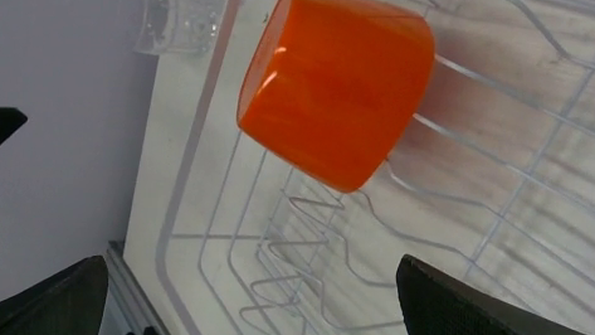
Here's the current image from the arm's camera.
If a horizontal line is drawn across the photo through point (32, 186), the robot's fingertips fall below it.
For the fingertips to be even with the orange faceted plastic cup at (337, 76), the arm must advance 0.120 meters.
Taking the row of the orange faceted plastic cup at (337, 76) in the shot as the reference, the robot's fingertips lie below it.
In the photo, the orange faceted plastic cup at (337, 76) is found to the right of the gripper.
